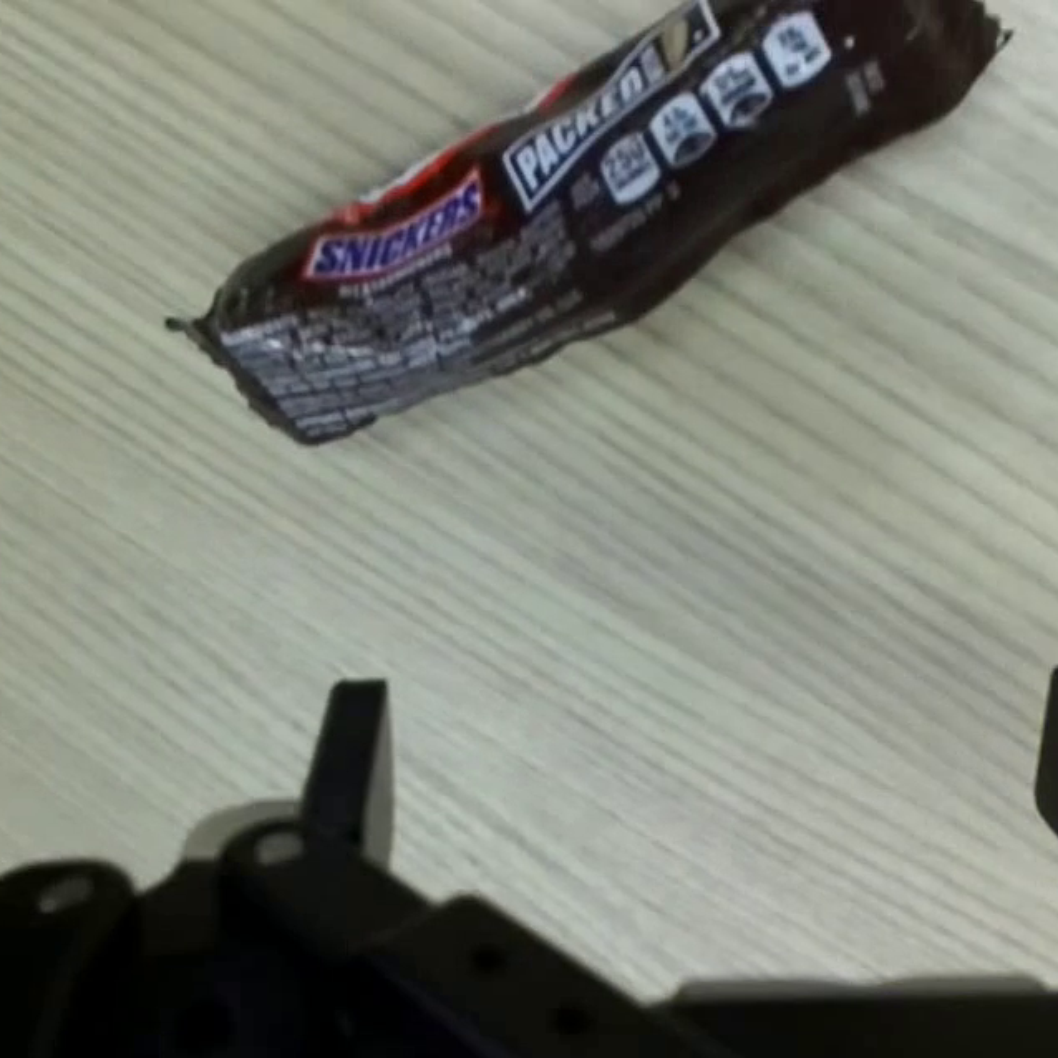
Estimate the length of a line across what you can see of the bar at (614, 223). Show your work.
Actual size: about 3.6 cm
Edge pixels: (540, 97), (661, 303)
Size in pixels = sqrt((661 - 540)^2 + (303 - 97)^2) = 239 px
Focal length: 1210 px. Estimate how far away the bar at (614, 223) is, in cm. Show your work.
Depth = focal length * actual size / size in pixels = 1210 * 3.6 / 239 = 18.2 cm
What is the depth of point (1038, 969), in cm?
22.1
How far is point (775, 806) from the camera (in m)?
0.22
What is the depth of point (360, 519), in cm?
22.7
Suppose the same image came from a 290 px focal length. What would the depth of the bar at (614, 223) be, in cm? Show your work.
Depth = focal length * actual size / size in pixels = 290 * 3.6 / 239 = 4.4 cm
